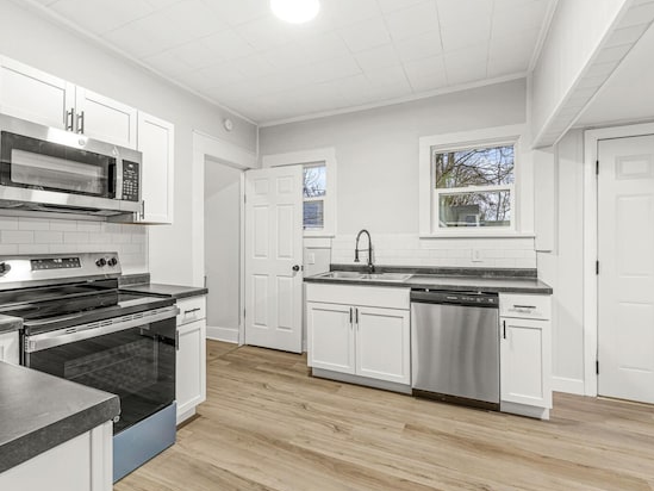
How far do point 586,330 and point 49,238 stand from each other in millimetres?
3968

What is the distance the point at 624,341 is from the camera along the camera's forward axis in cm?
294

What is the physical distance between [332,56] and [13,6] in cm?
203

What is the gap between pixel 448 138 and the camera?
3.47m

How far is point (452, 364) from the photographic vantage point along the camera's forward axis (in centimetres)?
277

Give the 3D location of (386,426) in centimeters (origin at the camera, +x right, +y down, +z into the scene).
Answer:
(40, 121, 245)

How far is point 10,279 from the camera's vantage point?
1.91 metres

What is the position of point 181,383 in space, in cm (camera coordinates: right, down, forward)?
(-94, 88, 230)

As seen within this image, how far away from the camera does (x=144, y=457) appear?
1953 mm

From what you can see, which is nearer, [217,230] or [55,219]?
[55,219]

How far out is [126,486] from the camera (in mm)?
1775

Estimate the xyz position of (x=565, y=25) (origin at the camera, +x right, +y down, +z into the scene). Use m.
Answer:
(1.32, -1.22, 2.06)

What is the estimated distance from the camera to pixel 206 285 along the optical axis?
4.68m

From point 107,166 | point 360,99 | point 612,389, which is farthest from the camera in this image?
point 360,99

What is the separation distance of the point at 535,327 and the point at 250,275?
286 centimetres

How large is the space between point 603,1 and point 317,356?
2.91m

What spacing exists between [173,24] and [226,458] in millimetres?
2730

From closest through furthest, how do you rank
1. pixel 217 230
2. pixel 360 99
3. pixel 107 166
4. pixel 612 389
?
pixel 107 166 < pixel 612 389 < pixel 360 99 < pixel 217 230

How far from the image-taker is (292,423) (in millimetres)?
2451

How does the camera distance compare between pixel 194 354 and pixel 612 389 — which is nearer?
pixel 194 354

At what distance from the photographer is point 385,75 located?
3164 millimetres

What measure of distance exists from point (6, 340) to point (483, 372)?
279cm

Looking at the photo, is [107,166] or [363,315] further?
[363,315]
